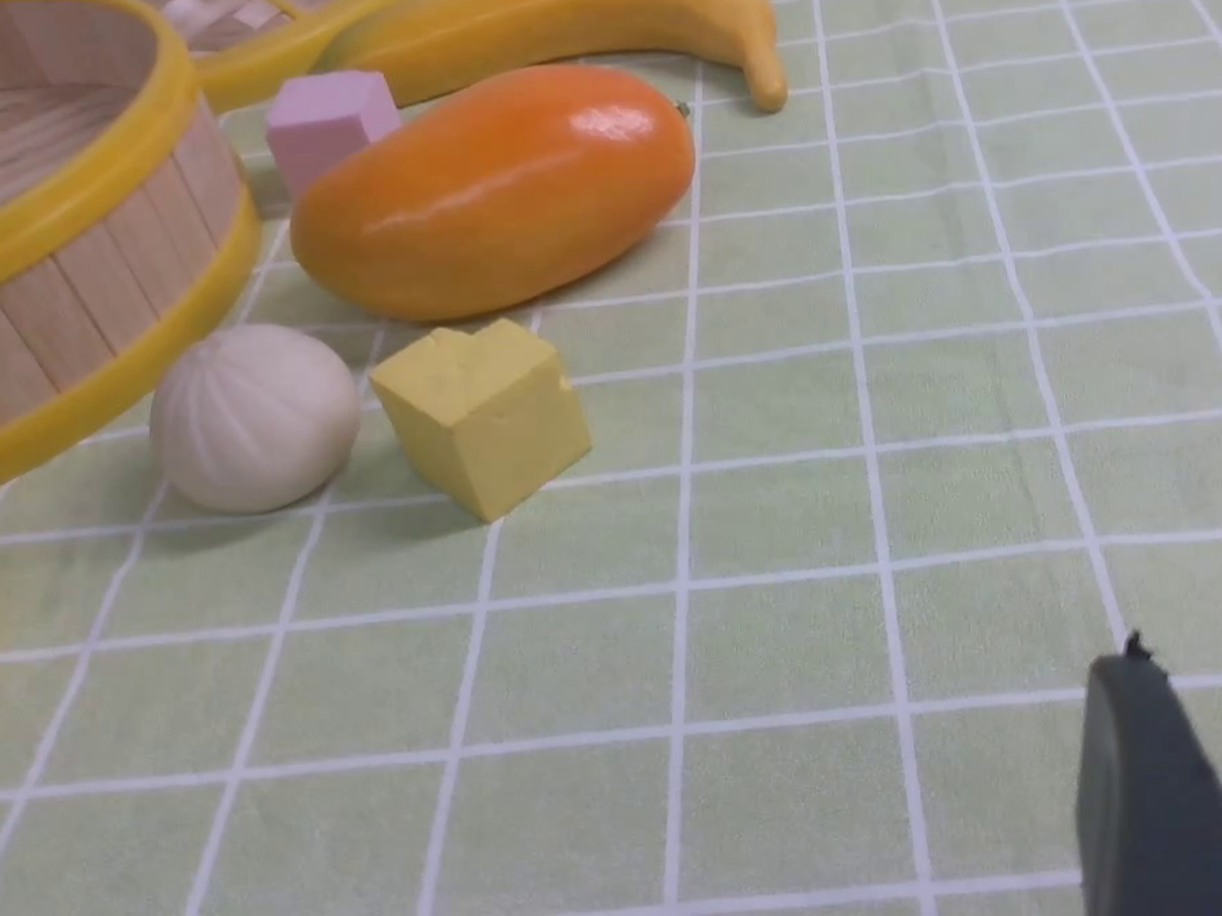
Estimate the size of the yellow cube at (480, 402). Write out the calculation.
Actual span ≈ 4.7 cm
Endpoints: (438, 330), (533, 492)
Span in the image = √((533 − 438)² + (492 − 330)²) = 188 px
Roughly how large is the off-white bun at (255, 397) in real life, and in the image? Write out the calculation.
Actual span ≈ 4.8 cm
Endpoints: (255, 324), (255, 512)
Span in the image = 512 − 324 = 188 px
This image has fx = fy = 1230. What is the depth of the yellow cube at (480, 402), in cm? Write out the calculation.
Depth = focal length × actual span ÷ span in the image = 1230 × 4.7 ÷ 188 = 30.8 cm
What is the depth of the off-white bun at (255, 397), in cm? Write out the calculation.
Depth = focal length × actual span ÷ span in the image = 1230 × 4.8 ÷ 188 = 31.4 cm
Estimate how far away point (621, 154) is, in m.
0.358
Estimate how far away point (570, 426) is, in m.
0.315
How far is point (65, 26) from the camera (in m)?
0.443
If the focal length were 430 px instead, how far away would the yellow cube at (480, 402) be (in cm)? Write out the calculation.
Depth = focal length × actual span ÷ span in the image = 430 × 4.7 ÷ 188 = 10.8 cm
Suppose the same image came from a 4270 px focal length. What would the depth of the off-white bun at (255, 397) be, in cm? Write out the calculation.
Depth = focal length × actual span ÷ span in the image = 4270 × 4.8 ÷ 188 = 109.0 cm
